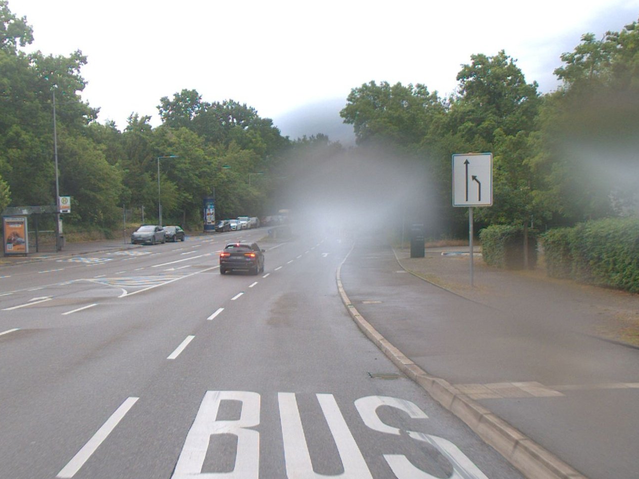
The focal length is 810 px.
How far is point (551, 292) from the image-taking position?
23473mm

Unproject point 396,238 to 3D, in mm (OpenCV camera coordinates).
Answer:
(7101, -74, 75824)

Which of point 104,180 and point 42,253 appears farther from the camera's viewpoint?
point 104,180

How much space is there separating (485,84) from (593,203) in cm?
4697

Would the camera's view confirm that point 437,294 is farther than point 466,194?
No

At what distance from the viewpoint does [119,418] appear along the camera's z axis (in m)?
7.34

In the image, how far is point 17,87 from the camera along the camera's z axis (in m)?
51.7

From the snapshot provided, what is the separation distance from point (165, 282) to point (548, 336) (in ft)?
64.6

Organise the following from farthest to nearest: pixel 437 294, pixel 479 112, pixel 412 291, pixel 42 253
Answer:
pixel 479 112
pixel 42 253
pixel 412 291
pixel 437 294

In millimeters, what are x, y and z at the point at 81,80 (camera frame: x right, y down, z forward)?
(-17355, -11077, 58248)

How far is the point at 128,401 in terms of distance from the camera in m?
8.21

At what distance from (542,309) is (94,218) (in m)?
59.2

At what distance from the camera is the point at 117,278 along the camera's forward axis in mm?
33058

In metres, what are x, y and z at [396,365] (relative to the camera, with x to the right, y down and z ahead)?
(1.09, 1.72, 11.66)

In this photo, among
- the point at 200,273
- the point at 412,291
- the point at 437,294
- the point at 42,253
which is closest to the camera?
the point at 437,294

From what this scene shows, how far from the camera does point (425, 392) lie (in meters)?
9.44

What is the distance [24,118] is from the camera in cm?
5749

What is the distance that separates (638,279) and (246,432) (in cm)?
1680

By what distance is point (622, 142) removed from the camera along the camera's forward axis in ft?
88.6

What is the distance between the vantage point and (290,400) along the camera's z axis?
28.3 feet

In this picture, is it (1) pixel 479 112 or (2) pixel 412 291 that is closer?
(2) pixel 412 291

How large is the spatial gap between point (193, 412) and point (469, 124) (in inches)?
2502

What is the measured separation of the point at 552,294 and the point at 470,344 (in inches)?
415
